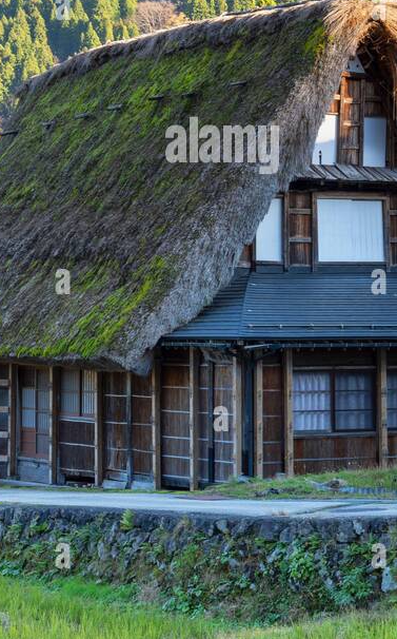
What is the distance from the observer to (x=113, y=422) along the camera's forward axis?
26369 mm

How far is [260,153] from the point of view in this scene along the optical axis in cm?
2513

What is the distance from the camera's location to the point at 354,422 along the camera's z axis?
2487 centimetres

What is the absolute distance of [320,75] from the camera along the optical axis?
25681 millimetres

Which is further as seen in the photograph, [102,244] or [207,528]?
[102,244]

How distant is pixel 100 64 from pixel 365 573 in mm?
21297

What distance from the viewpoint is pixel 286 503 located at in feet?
62.1

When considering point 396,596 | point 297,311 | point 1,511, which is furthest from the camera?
point 297,311

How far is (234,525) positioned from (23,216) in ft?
51.0

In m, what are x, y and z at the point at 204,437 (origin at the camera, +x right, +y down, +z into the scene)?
(0.11, 1.91, 24.28)

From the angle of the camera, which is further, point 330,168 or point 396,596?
point 330,168

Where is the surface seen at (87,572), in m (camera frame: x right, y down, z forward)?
(-1.35, 3.07, 18.29)

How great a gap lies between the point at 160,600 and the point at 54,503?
3.90 m

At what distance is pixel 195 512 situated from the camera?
17.8 metres

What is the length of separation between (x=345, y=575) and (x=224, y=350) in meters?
8.39

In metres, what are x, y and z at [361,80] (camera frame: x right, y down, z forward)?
(3.07, -4.48, 27.30)

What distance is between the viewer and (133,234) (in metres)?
26.1

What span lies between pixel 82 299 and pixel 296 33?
6366 mm

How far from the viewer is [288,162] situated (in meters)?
25.2

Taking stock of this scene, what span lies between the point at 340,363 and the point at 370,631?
38.7 ft

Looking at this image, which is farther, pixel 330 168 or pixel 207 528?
pixel 330 168

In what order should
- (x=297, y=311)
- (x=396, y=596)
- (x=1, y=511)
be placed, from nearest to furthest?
(x=396, y=596), (x=1, y=511), (x=297, y=311)

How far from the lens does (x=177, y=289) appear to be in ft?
78.3
